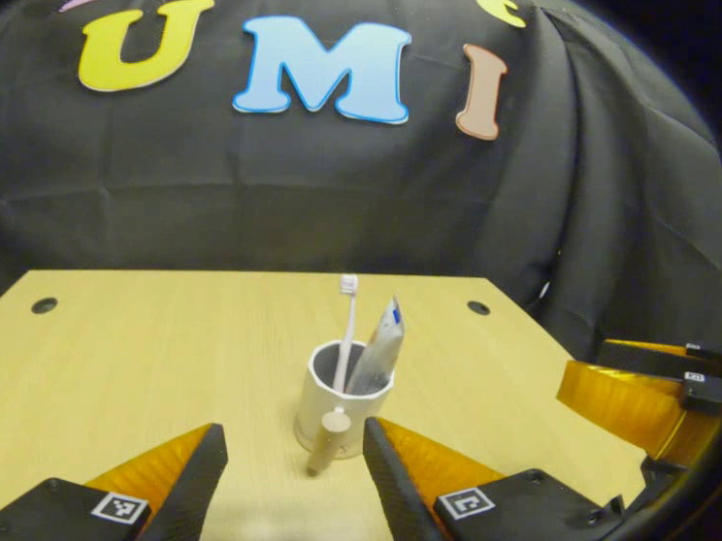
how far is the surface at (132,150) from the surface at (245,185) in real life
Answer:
24.1 centimeters
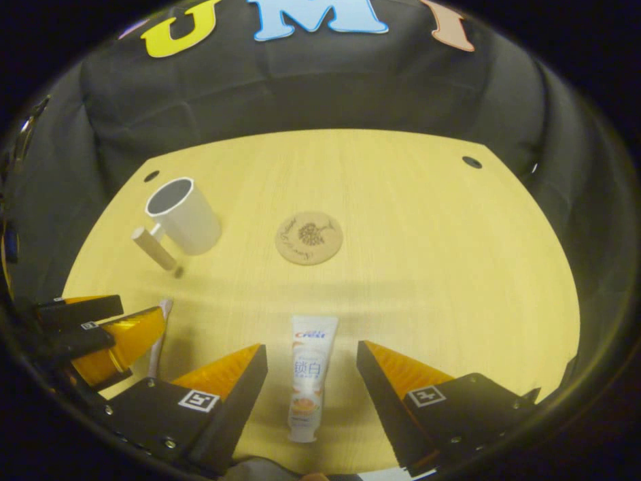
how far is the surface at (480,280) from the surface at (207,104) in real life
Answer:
84.0 centimeters
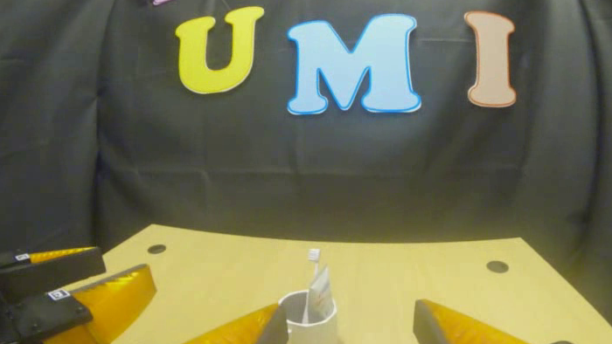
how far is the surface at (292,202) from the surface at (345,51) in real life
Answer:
50.8 centimeters
